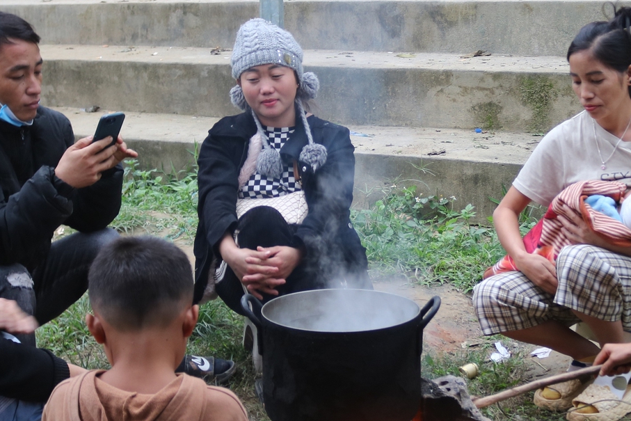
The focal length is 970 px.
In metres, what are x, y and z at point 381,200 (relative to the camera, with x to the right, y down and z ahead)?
(0.40, -0.06, 5.80)

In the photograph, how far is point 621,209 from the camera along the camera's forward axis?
346cm

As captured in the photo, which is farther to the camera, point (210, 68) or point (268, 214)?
point (210, 68)

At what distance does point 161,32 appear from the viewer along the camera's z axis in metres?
7.98

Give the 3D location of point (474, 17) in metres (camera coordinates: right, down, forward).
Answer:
(1.10, -1.34, 6.63)

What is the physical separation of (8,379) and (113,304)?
538 mm

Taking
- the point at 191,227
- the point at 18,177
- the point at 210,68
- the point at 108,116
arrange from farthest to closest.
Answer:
the point at 210,68 → the point at 191,227 → the point at 18,177 → the point at 108,116

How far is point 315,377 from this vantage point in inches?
114

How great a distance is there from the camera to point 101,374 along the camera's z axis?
2293mm

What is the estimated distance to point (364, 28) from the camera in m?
7.05

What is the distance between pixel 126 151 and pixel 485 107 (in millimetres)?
3210

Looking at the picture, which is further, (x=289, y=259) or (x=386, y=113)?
(x=386, y=113)

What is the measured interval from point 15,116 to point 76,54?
4.46 m

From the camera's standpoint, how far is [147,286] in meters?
2.21

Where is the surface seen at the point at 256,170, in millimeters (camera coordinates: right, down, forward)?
(-237, -162, 4026)

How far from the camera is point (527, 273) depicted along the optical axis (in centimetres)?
361

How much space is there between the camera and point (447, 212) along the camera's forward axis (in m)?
5.68

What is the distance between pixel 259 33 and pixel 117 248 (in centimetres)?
184

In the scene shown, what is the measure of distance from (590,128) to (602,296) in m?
0.67

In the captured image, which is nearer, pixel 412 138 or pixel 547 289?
pixel 547 289

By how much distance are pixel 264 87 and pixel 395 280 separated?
59.9 inches

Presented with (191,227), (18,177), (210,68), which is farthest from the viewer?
(210,68)

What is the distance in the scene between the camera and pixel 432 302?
2.96 metres
